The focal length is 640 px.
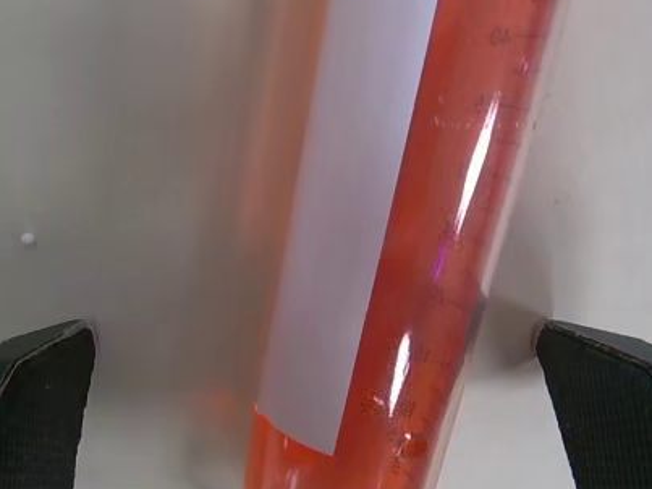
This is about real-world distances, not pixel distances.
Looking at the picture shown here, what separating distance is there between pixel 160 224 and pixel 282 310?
1.02 inches

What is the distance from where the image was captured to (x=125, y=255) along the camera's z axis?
9.9 centimetres

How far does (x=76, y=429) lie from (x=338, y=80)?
6.0cm

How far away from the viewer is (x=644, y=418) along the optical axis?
0.076 metres

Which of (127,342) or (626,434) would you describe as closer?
(626,434)

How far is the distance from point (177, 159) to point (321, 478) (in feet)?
0.169

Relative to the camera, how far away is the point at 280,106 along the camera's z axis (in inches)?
3.79

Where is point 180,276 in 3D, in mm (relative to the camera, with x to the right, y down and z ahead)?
(-23, 5, 101)

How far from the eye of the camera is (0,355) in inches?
2.84

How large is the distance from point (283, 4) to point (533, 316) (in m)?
0.062

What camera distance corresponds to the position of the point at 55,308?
0.100 metres

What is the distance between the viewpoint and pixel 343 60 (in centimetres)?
8.0

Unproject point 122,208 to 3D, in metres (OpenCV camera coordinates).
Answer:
(-0.032, -0.006, 0.098)

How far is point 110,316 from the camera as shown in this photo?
101 mm

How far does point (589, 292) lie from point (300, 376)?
5.2 centimetres

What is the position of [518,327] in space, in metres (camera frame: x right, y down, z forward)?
(0.031, 0.014, 0.107)

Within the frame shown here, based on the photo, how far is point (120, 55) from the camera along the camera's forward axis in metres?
0.093

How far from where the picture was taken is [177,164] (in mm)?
97
